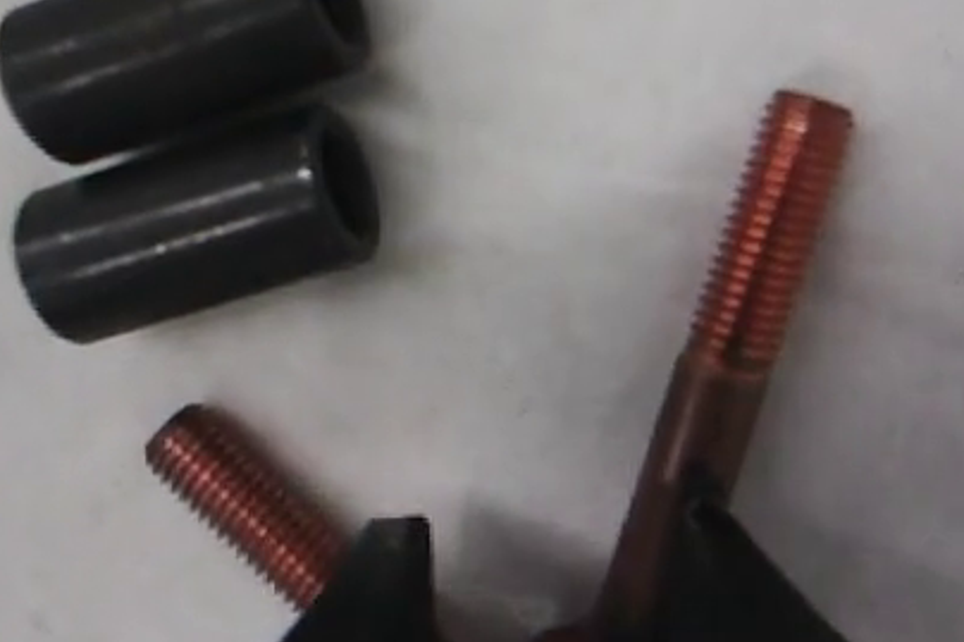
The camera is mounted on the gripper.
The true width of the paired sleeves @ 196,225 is 0.017 m.
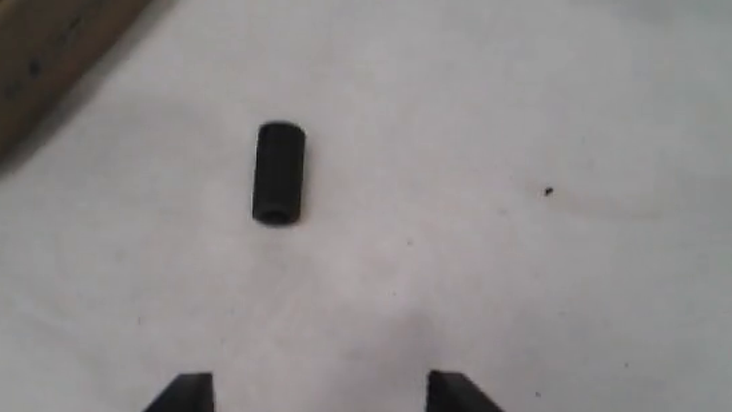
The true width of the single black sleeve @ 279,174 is 0.018 m.
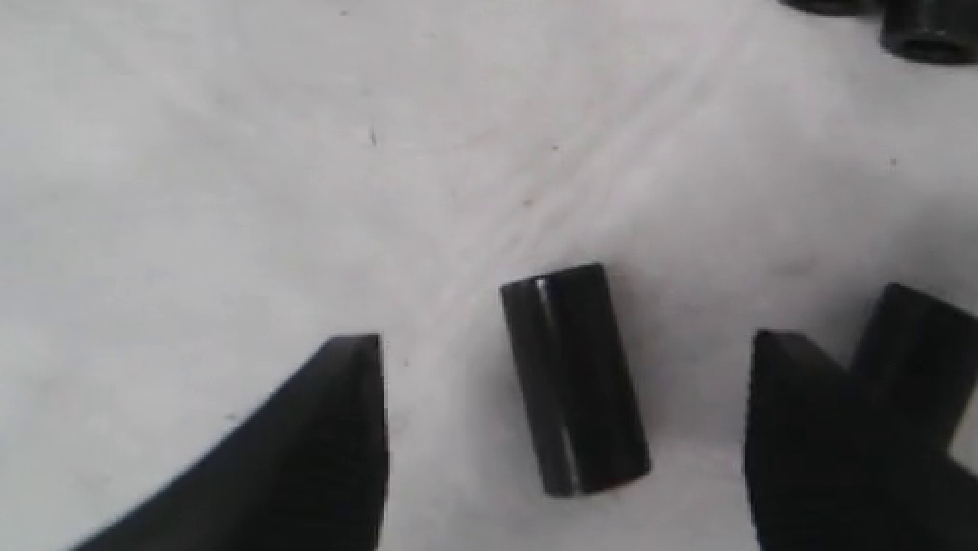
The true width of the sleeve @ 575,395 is 0.017 m.
